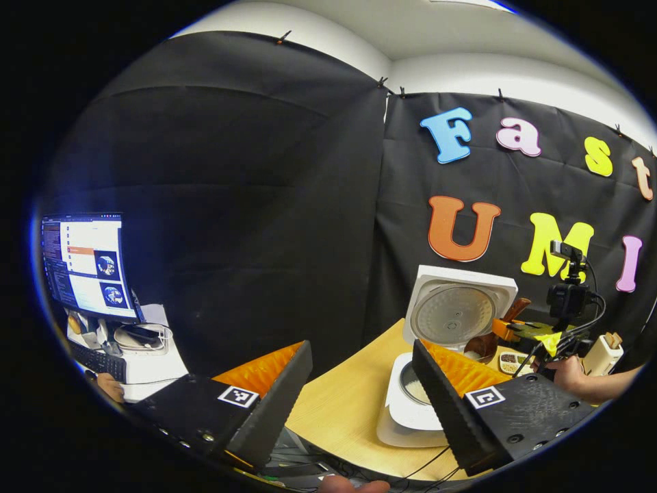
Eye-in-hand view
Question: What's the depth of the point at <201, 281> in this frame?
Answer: It's 59.7 centimeters away.

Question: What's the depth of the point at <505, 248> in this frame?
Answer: It's 66.6 centimeters away.

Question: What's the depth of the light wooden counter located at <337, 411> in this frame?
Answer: It's 34.6 centimeters away.

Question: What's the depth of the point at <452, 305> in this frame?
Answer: It's 37.4 centimeters away.

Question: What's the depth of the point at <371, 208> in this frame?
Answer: It's 97.3 centimeters away.

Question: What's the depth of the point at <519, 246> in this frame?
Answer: It's 62.4 centimeters away.

